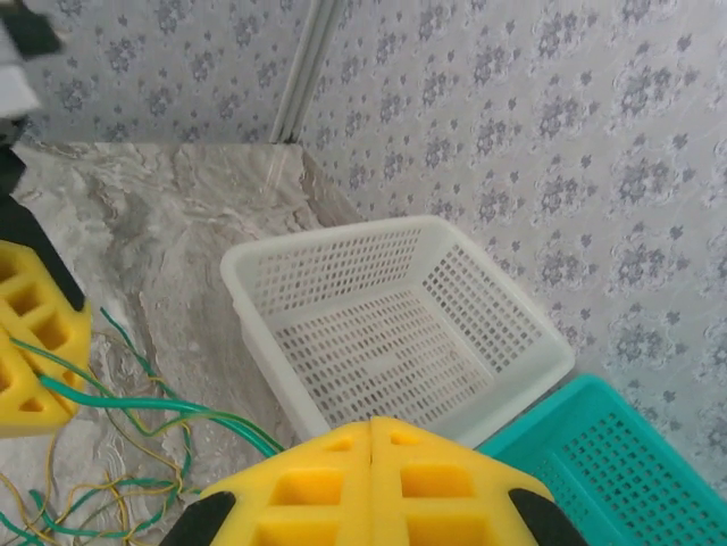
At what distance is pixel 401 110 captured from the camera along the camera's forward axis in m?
0.662

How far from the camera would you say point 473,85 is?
0.568 meters

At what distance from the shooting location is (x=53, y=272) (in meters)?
0.144

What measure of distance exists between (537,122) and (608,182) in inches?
4.24

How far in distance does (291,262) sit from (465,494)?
41.2cm

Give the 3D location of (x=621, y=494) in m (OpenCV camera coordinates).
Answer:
(0.284, 0.244, 0.485)

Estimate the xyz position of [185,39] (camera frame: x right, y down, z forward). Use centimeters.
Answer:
(-26.1, -34.1, 64.0)

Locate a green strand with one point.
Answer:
(169, 407)

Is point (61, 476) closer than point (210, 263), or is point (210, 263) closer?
point (61, 476)

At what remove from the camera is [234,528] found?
0.185 ft

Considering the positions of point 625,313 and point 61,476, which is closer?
point 61,476

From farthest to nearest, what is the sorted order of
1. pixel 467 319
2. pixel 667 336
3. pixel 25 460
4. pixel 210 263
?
pixel 467 319 → pixel 210 263 → pixel 667 336 → pixel 25 460

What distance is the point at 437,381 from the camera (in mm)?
535

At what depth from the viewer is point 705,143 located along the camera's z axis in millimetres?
405

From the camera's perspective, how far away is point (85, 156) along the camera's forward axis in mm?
575

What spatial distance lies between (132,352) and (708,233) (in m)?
0.556

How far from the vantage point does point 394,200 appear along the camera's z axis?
70.2 cm

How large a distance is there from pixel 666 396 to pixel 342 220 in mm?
481
